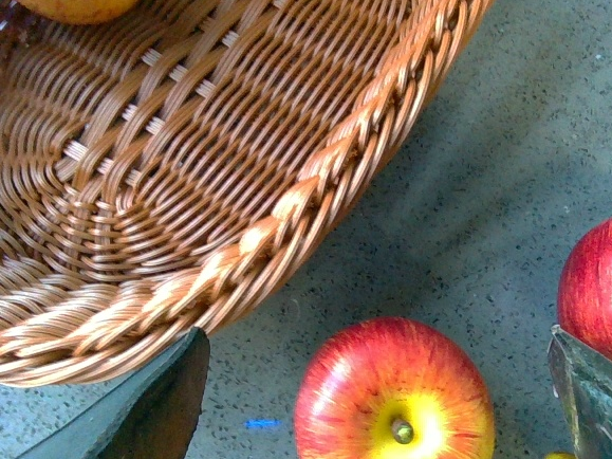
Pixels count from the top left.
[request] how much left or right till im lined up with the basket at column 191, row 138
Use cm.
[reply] left: 8.0
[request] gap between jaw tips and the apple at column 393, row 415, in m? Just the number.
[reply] 0.049
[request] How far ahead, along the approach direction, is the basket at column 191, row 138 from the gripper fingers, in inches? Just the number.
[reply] 5.0
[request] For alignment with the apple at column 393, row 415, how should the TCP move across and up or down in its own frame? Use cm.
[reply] right: 1.0; down: 4.6
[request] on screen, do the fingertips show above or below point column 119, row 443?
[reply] above
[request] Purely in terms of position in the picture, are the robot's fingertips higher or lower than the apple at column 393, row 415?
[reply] higher
